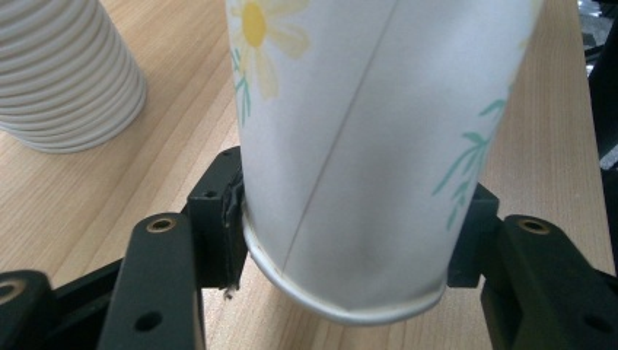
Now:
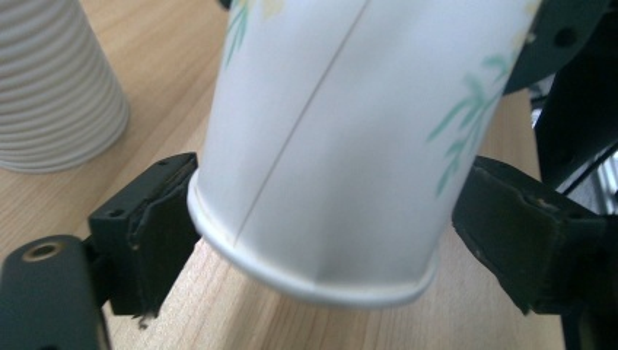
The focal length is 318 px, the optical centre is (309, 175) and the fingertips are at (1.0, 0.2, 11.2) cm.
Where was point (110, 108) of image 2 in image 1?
[126, 85]
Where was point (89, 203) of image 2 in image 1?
[113, 180]
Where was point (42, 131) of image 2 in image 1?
[63, 111]
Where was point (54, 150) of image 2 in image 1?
[77, 130]
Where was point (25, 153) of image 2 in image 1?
[50, 134]
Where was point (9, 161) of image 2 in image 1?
[35, 141]
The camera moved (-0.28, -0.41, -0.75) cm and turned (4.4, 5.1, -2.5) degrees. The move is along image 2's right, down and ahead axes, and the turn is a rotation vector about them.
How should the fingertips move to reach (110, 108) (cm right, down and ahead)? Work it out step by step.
In image 1: (126, 85)
Lens distortion: small
With the camera's turn undone = (126, 85) rotated by (-4.4, -5.1, 2.5) degrees = (94, 98)
Shift in x = 94 - 110 = -16 px
Pixels from centre = 94 - 309 = -215 px
Depth = (focal length × move right - pixels from centre × move ahead) / shift = (318 × (-0.28) - (-215) × (-0.75)) / (-16) = (-89.04 - 161.25) / (-16) = -250.29 / (-16) = 15.6 cm
Right of the camera = (x - centre x) × depth / focal length = (110 - 309) × 15.6 / 318 = -9.8 cm
Down from the camera = (y - centre y) × depth / focal length = (108 - 175) × 15.6 / 318 = -3.3 cm
Offset = (right, down, depth) - fingertips = (-9.8, -3.3, 15.6) - (1.0, 0.2, 11.2) = (-10.8, -3.5, 4.4) cm
Between the fingers? no
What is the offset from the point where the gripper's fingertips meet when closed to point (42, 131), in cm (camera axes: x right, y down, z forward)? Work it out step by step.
In image 1: (63, 111)
Lens distortion: small
With the camera's turn undone = (63, 111) rotated by (-4.4, -5.1, 2.5) degrees = (21, 120)
Shift in x = 21 - 42 = -21 px
Pixels from centre = 21 - 309 = -288 px
Depth = (focal length × move right - pixels from centre × move ahead) / shift = (318 × (-0.28) - (-288) × (-0.75)) / (-21) = (-89.04 - 216) / (-21) = -305.04 / (-21) = 14.5 cm
Right of the camera = (x - centre x) × depth / focal length = (42 - 309) × 14.5 / 318 = -12.2 cm
Down from the camera = (y - centre y) × depth / focal length = (131 - 175) × 14.5 / 318 = -2.0 cm
Offset = (right, down, depth) - fingertips = (-12.2, -2.0, 14.5) - (1.0, 0.2, 11.2) = (-13.2, -2.2, 3.3) cm
Between the fingers? no
